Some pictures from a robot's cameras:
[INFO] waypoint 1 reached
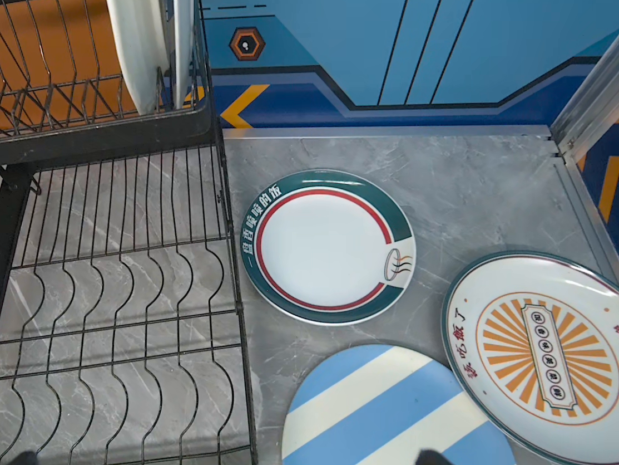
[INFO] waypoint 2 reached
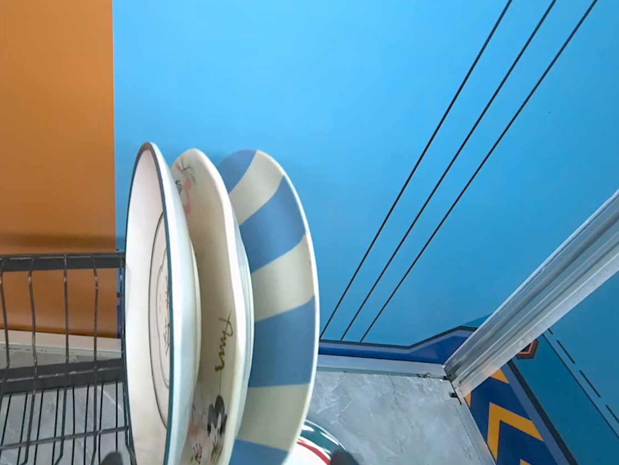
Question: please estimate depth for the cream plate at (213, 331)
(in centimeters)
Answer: 16.9 cm.

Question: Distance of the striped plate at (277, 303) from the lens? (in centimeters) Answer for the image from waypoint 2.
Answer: 19.2 cm.

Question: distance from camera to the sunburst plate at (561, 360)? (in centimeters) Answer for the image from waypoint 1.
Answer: 42.6 cm.

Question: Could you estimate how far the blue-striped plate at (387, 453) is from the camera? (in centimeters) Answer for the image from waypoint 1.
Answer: 36.0 cm.

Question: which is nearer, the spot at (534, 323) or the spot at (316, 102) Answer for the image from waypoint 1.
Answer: The spot at (534, 323).

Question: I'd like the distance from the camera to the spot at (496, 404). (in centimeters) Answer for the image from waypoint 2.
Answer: 67.0 cm.

